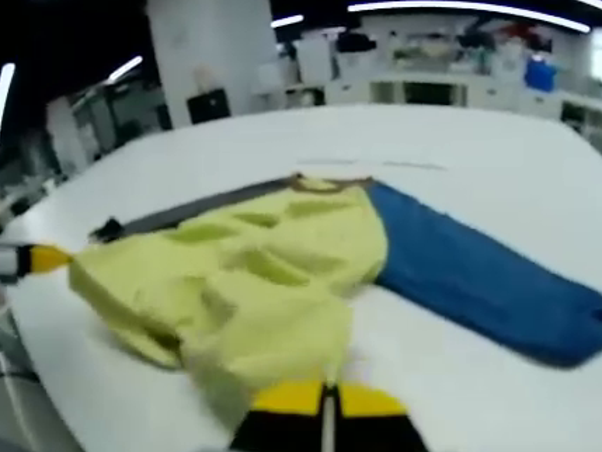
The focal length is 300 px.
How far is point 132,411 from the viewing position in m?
0.181

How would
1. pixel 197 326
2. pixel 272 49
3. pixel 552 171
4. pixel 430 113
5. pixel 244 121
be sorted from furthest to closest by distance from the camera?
pixel 272 49
pixel 244 121
pixel 430 113
pixel 552 171
pixel 197 326

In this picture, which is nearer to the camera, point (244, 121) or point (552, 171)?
point (552, 171)

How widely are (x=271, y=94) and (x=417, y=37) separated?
14.136ft

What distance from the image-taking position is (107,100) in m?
4.676

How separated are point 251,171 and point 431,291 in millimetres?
455

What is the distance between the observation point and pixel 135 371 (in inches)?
8.61

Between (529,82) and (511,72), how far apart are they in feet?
0.695

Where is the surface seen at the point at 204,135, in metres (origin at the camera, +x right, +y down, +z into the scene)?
(-0.400, -0.374, 1.125)

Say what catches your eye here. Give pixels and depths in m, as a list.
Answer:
- blue sleeve (493, 287): 0.224 m

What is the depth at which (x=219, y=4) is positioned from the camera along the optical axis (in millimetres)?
2260

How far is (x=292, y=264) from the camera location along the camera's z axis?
0.921 ft

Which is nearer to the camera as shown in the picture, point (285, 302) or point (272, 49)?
point (285, 302)

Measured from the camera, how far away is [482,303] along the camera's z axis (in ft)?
0.694

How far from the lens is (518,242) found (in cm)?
26.9

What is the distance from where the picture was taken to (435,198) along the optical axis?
0.381m

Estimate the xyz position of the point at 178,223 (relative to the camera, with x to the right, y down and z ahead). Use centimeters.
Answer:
(-20.0, -0.5, 45.3)

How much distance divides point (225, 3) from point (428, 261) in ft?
10.637
